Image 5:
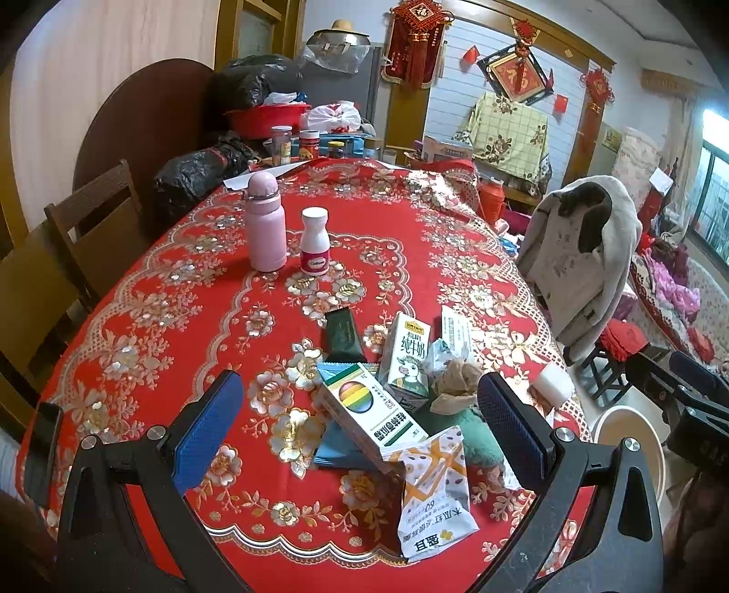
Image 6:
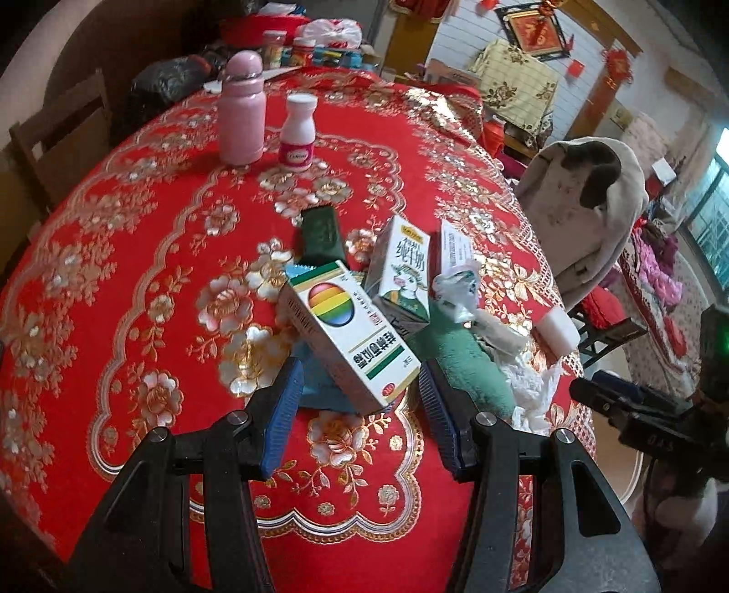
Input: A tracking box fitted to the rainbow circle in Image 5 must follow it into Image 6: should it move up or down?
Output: up
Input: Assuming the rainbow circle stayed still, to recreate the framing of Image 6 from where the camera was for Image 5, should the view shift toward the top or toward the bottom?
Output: toward the bottom
